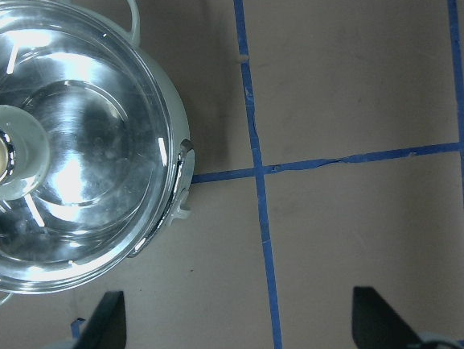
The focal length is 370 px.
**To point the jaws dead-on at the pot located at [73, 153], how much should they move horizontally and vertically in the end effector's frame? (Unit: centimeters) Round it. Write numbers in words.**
Fourteen centimetres left and five centimetres up.

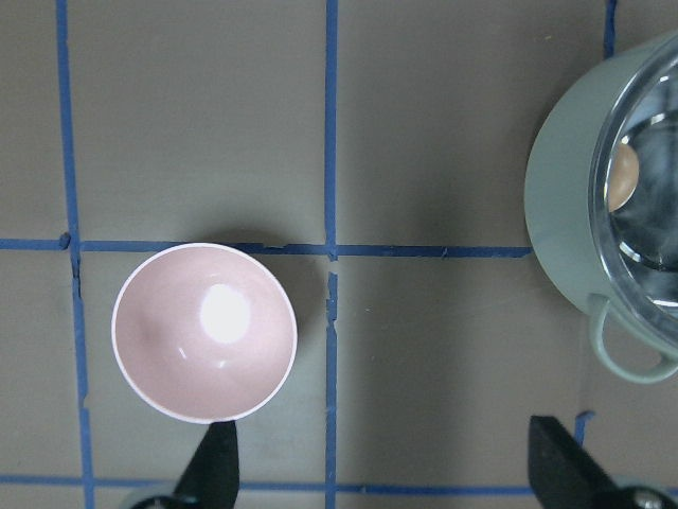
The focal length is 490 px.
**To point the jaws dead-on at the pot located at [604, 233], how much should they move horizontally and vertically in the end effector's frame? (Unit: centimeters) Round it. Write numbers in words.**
Sixteen centimetres right and five centimetres up.

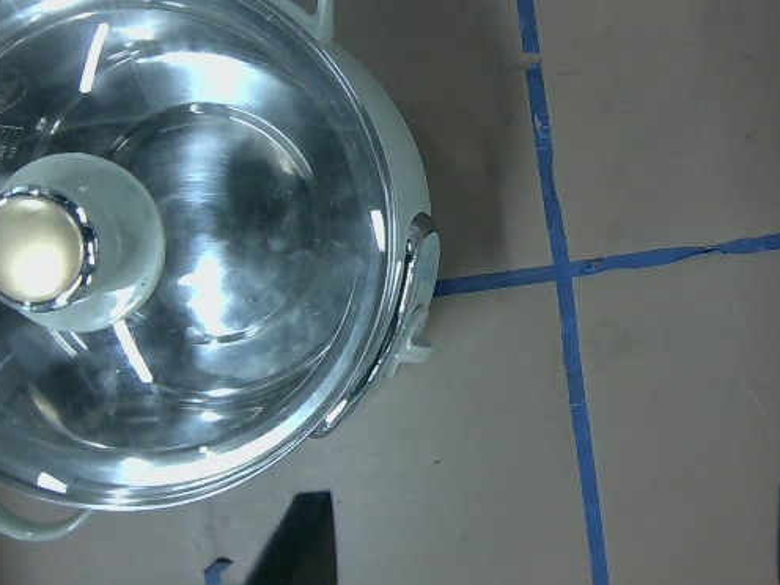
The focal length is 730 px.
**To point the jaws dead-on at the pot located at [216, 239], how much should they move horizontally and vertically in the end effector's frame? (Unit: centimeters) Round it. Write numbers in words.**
Fifteen centimetres left and four centimetres up.

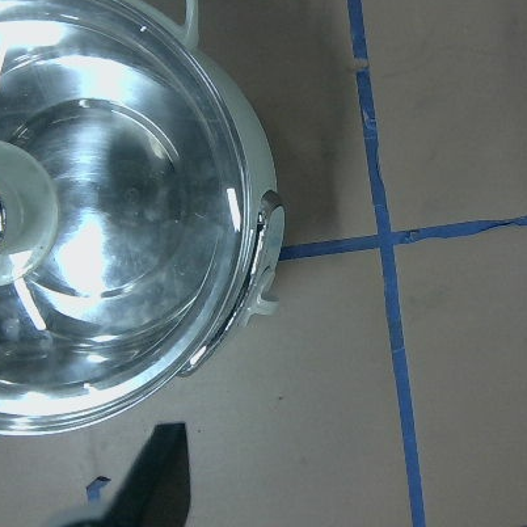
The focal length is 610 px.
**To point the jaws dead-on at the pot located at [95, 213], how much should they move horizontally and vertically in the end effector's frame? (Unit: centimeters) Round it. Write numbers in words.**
Fourteen centimetres left and four centimetres up.

